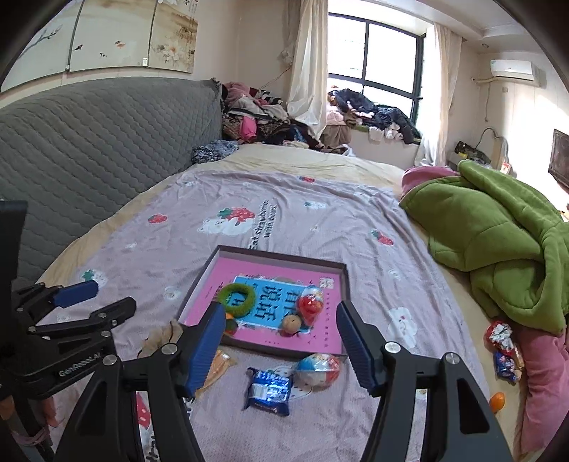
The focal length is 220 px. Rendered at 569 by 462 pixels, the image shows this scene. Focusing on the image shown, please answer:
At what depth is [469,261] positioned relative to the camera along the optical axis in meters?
0.456

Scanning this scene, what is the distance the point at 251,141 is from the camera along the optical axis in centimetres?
167.2

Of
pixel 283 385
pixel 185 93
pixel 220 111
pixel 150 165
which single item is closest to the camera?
pixel 283 385

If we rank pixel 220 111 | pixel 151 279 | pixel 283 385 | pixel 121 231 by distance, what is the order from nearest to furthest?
pixel 283 385, pixel 151 279, pixel 121 231, pixel 220 111

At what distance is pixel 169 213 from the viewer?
0.641 metres

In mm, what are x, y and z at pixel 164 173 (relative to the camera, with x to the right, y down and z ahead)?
(-621, -393, 981)

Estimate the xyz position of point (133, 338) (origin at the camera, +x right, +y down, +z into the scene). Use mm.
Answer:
(-272, 163, 305)

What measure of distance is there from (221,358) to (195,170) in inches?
38.98

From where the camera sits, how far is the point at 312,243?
1.878 ft

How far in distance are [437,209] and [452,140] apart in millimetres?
2613

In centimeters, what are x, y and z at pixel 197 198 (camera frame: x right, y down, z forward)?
(-30.4, -18.2, 73.1)

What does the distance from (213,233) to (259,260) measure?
172mm

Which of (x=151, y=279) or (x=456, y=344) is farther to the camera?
(x=151, y=279)

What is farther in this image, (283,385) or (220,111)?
(220,111)

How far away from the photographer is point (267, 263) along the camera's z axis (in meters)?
0.494

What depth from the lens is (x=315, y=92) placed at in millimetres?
1929

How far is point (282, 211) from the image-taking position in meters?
0.685

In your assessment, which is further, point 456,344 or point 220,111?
point 220,111

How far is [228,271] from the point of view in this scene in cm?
47.3

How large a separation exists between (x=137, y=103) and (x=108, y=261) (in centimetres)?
78.8

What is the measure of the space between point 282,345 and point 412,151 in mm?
2983

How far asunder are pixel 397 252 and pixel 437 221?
0.743ft

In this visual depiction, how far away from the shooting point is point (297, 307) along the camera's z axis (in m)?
0.371
